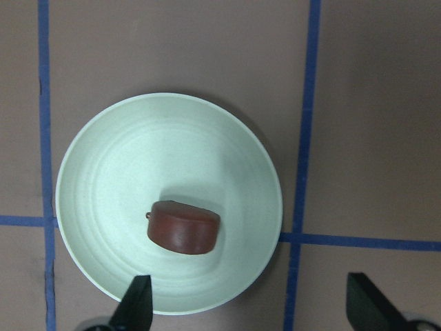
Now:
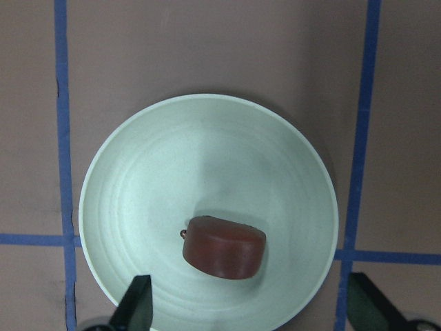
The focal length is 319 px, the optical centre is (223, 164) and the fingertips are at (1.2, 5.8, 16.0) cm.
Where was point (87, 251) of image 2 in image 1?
[64, 231]
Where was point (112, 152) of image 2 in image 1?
[86, 142]
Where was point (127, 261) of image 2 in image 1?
[100, 240]
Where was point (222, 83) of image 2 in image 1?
[183, 84]
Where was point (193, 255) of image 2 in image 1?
[156, 234]
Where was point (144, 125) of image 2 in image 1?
[114, 119]
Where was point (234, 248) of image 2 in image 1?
[193, 228]
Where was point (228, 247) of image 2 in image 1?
[187, 228]
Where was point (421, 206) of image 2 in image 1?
[360, 196]
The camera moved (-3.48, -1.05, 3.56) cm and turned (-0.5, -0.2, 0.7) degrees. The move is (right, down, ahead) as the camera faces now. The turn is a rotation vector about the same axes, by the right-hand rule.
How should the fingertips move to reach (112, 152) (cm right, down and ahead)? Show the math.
Same point in image 1: (86, 142)
Lens distortion: small
Corrected for the turn = (86, 142) rotated by (0.5, 0.2, -0.7) degrees = (87, 141)
Parallax in x = 87 - 112 = -25 px
Pixels from centre = 87 - 223 = -136 px
Depth = (focal length · move right - pixels from centre · move ahead) / parallax = (319 · (-3.48) - (-136) · 3.56) / (-25) = (-1110.12 - (-484.16)) / (-25) = -625.96 / (-25) = 25.0 cm
Right of the camera = (x - centre x) · depth / focal length = (112 - 223) · 25.0 / 319 = -8.7 cm
Down from the camera = (y - centre y) · depth / focal length = (152 - 164) · 25.0 / 319 = -0.9 cm
From the fingertips = (right, down, depth) - fingertips = (-8.7, -0.9, 25.0) - (1.2, 5.8, 16.0) = (-9.9, -6.7, 9.0) cm
Between the fingers? no
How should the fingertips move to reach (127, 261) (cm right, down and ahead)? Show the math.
Same point in image 1: (100, 240)
Lens distortion: small
Corrected for the turn = (100, 240) rotated by (0.5, 0.2, -0.7) degrees = (102, 238)
Parallax in x = 102 - 127 = -25 px
Pixels from centre = 102 - 223 = -121 px
Depth = (focal length · move right - pixels from centre · move ahead) / parallax = (319 · (-3.48) - (-121) · 3.56) / (-25) = (-1110.12 - (-430.76)) / (-25) = -679.36 / (-25) = 27.2 cm
Right of the camera = (x - centre x) · depth / focal length = (127 - 223) · 27.2 / 319 = -8.2 cm
Down from the camera = (y - centre y) · depth / focal length = (261 - 164) · 27.2 / 319 = 8.3 cm
From the fingertips = (right, down, depth) - fingertips = (-8.2, 8.3, 27.2) - (1.2, 5.8, 16.0) = (-9.4, 2.5, 11.2) cm
Between the fingers? no
